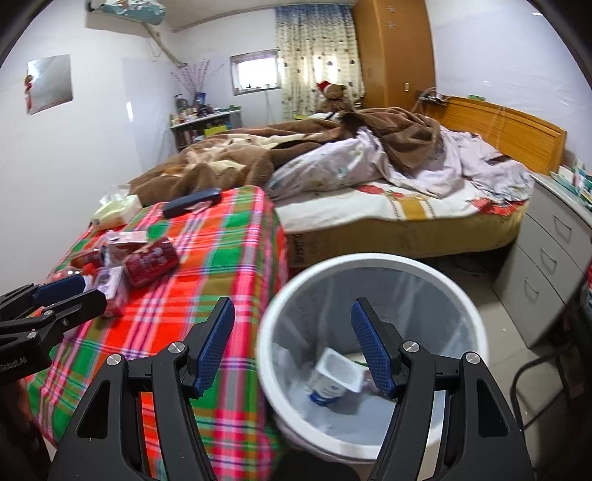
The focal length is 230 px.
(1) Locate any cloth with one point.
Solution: (222, 266)
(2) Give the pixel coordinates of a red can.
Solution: (152, 261)
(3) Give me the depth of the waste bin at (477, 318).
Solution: Estimated at 17.5 cm.
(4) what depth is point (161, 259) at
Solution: Roughly 28.7 cm from the viewpoint.
